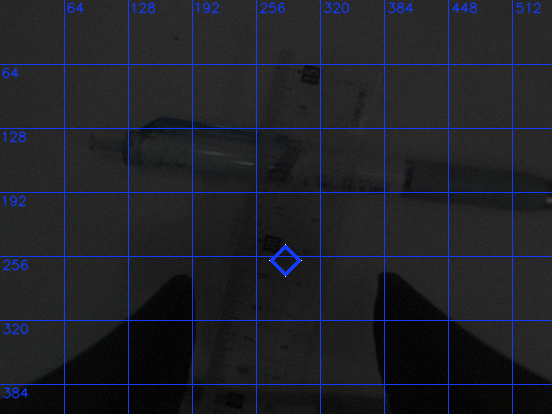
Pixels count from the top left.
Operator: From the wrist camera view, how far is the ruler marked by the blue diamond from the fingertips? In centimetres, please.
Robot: 1.5 cm.
